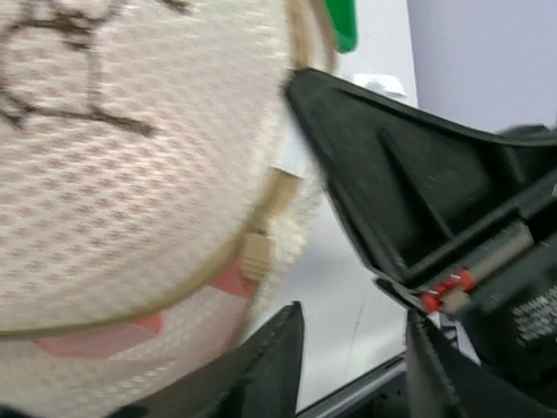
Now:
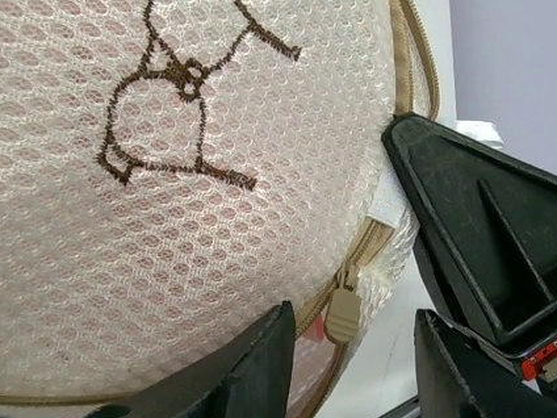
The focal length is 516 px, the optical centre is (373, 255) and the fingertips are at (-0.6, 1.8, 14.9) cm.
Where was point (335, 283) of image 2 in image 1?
[247, 228]
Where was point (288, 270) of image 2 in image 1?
[196, 214]
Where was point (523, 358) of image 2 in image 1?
[424, 292]
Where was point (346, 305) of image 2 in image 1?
[258, 248]
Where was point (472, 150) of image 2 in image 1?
[371, 101]
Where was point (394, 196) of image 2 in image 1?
[300, 148]
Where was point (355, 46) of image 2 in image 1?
[246, 3]
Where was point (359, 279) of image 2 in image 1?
[271, 225]
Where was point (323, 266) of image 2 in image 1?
[232, 211]
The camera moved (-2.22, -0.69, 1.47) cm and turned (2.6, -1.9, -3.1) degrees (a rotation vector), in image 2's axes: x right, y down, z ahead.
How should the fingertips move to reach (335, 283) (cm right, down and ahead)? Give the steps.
Match in image 1: (247, 228)
Lens distortion: small
Without the rotation = (247, 228) rotated by (-2.6, 1.9, 3.1) degrees = (266, 245)
Parallax in x = 266 − 335 = -69 px
Pixels from centre = 266 − 373 = -107 px
Depth = (focal length × move right − pixels from centre × move ahead) ÷ parallax = (516 × (-2.22) − (-107) × 1.47) ÷ (-69) = (-1145.52 − (-157.29)) ÷ (-69) = -988.23 ÷ (-69) = 14.3 cm
Right of the camera = (x − centre x) × depth ÷ focal length = (335 − 373) × 14.3 ÷ 516 = -1.1 cm
Down from the camera = (y − centre y) × depth ÷ focal length = (283 − 255) × 14.3 ÷ 516 = 0.8 cm
Offset = (right, down, depth) − fingertips = (-1.1, 0.8, 14.3) − (-0.6, 1.8, 14.9) = (-0.5, -1.0, -0.6) cm
Between the fingers? maybe
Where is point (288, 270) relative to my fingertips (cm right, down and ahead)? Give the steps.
Match in image 1: (196, 214)
Lens distortion: small
Without the rotation = (196, 214) rotated by (-2.6, 1.9, 3.1) degrees = (217, 229)
Parallax in x = 217 − 288 = -71 px
Pixels from centre = 217 − 373 = -156 px
Depth = (focal length × move right − pixels from centre × move ahead) ÷ parallax = (516 × (-2.22) − (-156) × 1.47) ÷ (-71) = (-1145.52 − (-229.32)) ÷ (-71) = -916.2 ÷ (-71) = 12.9 cm
Right of the camera = (x − centre x) × depth ÷ focal length = (288 − 373) × 12.9 ÷ 516 = -2.1 cm
Down from the camera = (y − centre y) × depth ÷ focal length = (270 − 255) × 12.9 ÷ 516 = 0.4 cm
Offset = (right, down, depth) − fingertips = (-2.1, 0.4, 12.9) − (-0.6, 1.8, 14.9) = (-1.5, -1.4, -2.0) cm
Between the fingers? no
